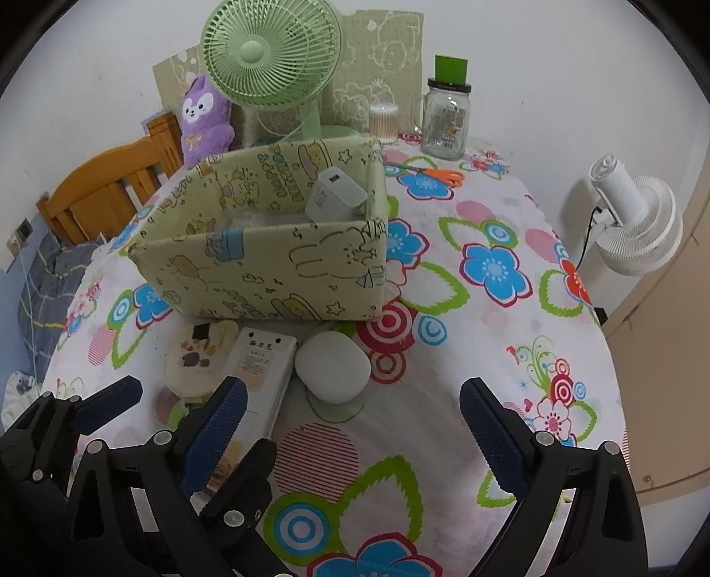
Depth ordering question: pixel (266, 185) in front of pixel (389, 153) relative to the camera? -> Yes
Of pixel (217, 196) and pixel (464, 452), which is a longer way from the camera? -> Pixel (217, 196)
Compare the depth of pixel (390, 86) and pixel (430, 190). Which is farther? -> Pixel (390, 86)
Checking: how far is pixel (433, 80) from my camera right now? -> 12 in
Measure pixel (389, 153) to pixel (217, 196), straight line. -> 12 in
Not the pixel distance, the real one: how far is pixel (266, 185) from pixel (430, 190)? -> 8 in
